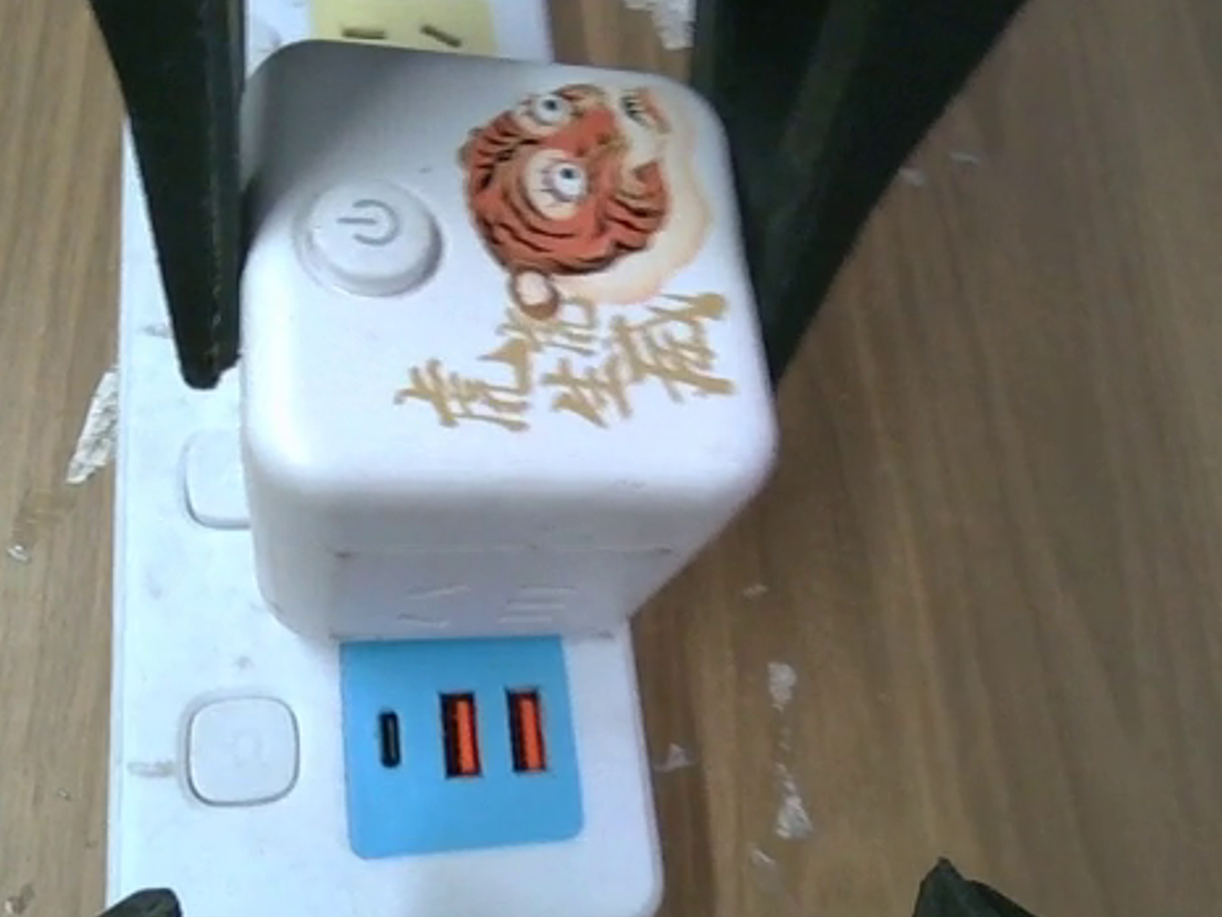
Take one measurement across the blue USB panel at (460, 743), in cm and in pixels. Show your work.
True size: about 3.3 cm
Opposite edges: (346, 752), (574, 736)
Size in the image = sqrt((574 - 346)^2 + (752 - 736)^2) = 229 px
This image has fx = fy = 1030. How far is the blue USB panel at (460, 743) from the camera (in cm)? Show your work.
Distance = focal length * true size / size in the image = 1030 * 3.3 / 229 = 14.8 cm
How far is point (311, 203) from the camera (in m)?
0.106
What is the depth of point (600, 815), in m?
0.154
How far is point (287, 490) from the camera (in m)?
0.100
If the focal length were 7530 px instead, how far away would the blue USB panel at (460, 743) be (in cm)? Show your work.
Distance = focal length * true size / size in the image = 7530 * 3.3 / 229 = 108.5 cm
